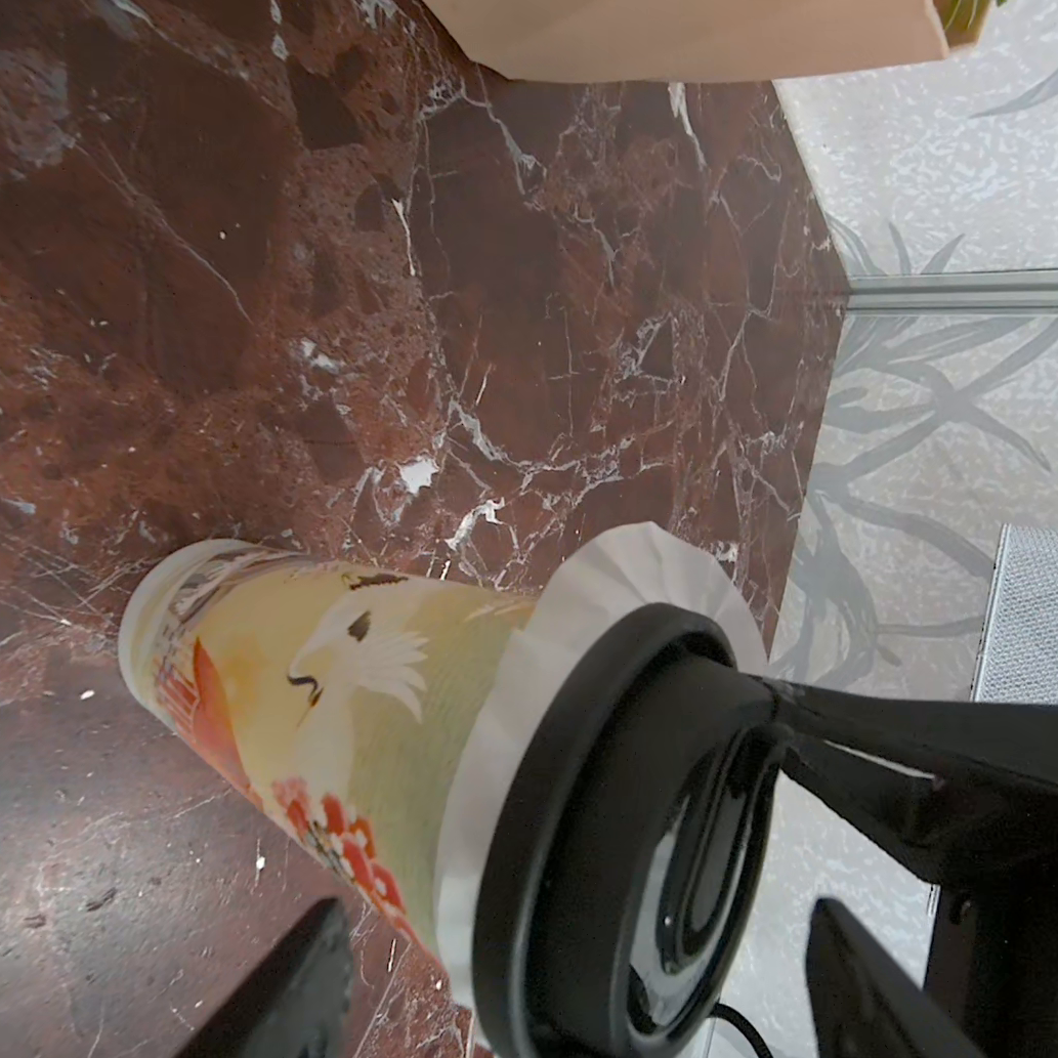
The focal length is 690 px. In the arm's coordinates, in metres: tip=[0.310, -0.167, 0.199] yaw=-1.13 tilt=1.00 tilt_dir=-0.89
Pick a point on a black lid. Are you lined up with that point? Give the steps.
Black lid: at (557, 832)
Going straight down, the gripper lands at: (30, 630)
Error right in the image ≈ 0.015 m
Error up in the image ≈ 0.001 m
Image right, in the arm's axes = (cos(yaw), sin(yaw)) = (cos(-1.13), sin(-1.13)) = (0.427, -0.904)
Image up, in the arm's axes = (-sin(yaw), cos(yaw)) = (0.904, 0.427)
Move = error right × image right + error up × image up = 0.015 × (0.427, -0.904) + 0.001 × (0.904, 0.427) = (0.007, -0.013) m
Target = tip + move = (0.310, -0.167) + (0.007, -0.013) = (0.317, -0.180) m
Length of the move = √(0.007² + (-0.013)²) = 0.015 m
Lined up (within 0.02 m)? 0.015 < 0.02, so yes
